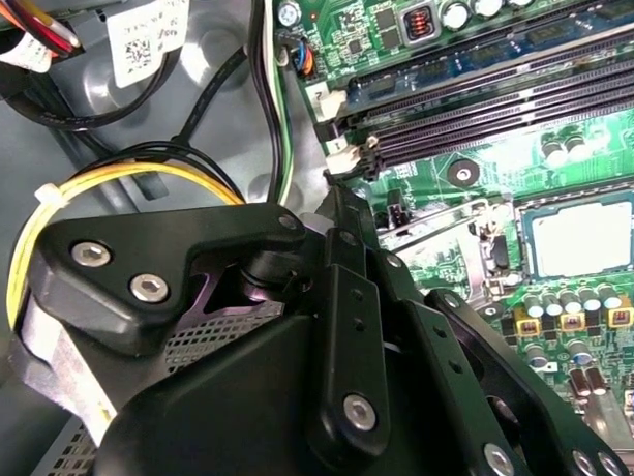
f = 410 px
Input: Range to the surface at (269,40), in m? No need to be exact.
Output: 0.13 m
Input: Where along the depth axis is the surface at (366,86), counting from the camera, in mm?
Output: 129 mm
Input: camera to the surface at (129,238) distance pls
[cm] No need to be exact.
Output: 8 cm
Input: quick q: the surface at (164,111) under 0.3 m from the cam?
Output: yep
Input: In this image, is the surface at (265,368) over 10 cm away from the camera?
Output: nope
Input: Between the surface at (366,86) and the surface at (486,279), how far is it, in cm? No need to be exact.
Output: 10 cm
